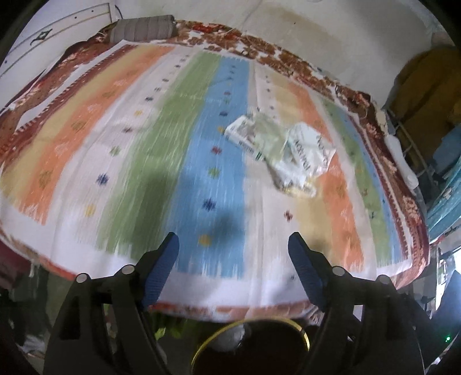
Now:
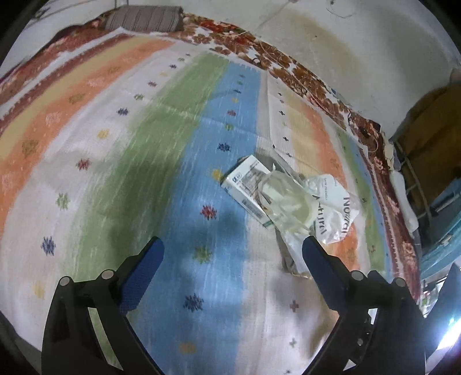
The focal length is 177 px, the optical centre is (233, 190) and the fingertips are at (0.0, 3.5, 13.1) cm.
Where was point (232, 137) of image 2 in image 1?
[229, 108]
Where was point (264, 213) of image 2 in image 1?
[255, 148]
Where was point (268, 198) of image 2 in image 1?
[255, 137]
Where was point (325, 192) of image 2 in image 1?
[302, 135]
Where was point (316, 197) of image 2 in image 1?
[296, 140]
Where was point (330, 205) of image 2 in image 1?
[308, 145]
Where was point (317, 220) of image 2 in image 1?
[300, 158]
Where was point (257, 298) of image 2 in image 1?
[256, 202]
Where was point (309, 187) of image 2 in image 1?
[290, 134]
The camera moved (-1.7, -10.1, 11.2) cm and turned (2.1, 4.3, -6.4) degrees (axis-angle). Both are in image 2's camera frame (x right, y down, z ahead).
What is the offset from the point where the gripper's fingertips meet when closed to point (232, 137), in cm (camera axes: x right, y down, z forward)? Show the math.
Same point in image 1: (229, 108)
Lens distortion: too large to triangulate
Depth by eye ≈ 31.8 cm
Right of the camera ≈ -0.2 cm
Down from the camera ≈ -9.8 cm
Offset = (right, down, depth) - fingertips = (-0.2, -9.8, 31.8) - (0.0, 3.5, 13.1) = (-0.2, -13.3, 18.7) cm
Would the fingertips close on that exact spot? no
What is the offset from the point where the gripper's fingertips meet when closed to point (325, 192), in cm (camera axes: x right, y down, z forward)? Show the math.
Same point in image 1: (302, 135)
Lens distortion: too large to triangulate
Depth by eye ≈ 28.4 cm
Right of the camera ≈ 16.4 cm
Down from the camera ≈ 0.3 cm
Offset = (right, down, depth) - fingertips = (16.4, 0.3, 28.4) - (0.0, 3.5, 13.1) = (16.4, -3.2, 15.3) cm
Would the fingertips close on that exact spot? no
